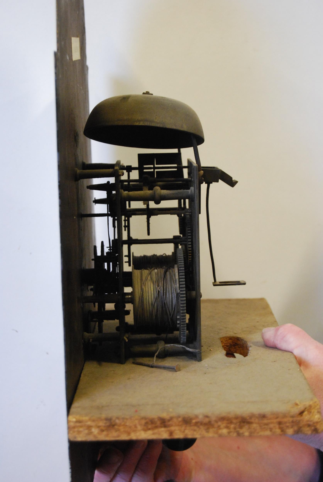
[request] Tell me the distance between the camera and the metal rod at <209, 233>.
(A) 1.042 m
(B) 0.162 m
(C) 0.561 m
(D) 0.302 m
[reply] C
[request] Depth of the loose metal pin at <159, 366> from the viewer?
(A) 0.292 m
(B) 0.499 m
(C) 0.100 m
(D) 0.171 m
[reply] B
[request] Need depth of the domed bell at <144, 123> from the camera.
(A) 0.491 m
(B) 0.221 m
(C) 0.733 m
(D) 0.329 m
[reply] A
